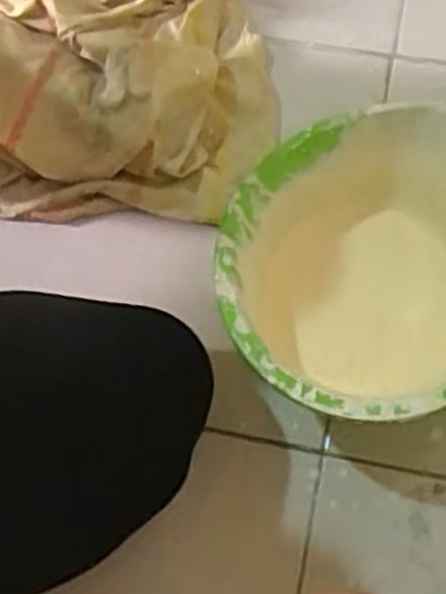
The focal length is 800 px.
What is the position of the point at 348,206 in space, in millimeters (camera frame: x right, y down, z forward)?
(107, -78, 667)

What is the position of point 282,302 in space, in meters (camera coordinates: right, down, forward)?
(0.052, 0.003, 0.687)

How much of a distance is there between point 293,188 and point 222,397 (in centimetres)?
18.8

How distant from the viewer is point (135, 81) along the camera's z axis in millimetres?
745

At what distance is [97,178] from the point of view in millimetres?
748

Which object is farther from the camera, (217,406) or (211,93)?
(211,93)

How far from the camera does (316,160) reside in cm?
63.7

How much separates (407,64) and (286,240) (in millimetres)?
266

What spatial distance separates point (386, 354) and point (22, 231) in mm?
365

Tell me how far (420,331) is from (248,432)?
164mm

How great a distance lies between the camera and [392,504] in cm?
63.4

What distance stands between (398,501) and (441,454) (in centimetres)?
5.2

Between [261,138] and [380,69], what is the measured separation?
6.21 inches

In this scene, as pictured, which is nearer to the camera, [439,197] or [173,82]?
[439,197]

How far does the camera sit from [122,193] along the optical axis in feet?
2.453

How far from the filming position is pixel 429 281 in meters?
0.644

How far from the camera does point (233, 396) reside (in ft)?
2.235

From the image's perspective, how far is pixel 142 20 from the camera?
32.00 inches

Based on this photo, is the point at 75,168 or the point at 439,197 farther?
the point at 75,168

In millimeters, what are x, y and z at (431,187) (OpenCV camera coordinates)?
(170, -90, 633)

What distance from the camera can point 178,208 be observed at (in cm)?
73.9
